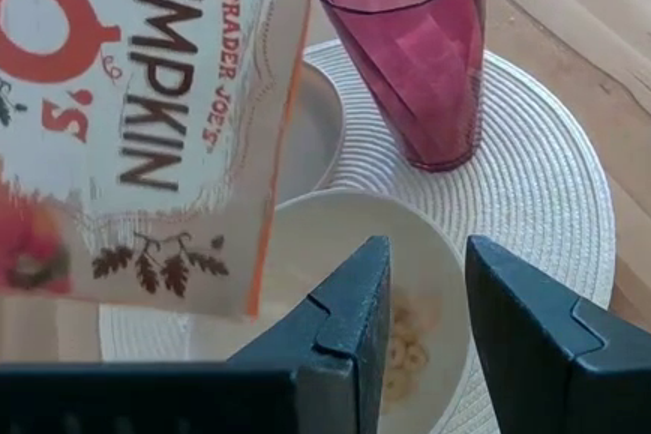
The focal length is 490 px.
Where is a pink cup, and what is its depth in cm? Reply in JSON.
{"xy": [417, 38], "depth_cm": 23.9}
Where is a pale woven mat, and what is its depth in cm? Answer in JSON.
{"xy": [545, 197], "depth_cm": 32.4}
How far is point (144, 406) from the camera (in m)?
0.034
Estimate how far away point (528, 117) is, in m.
0.361
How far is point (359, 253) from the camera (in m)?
0.096
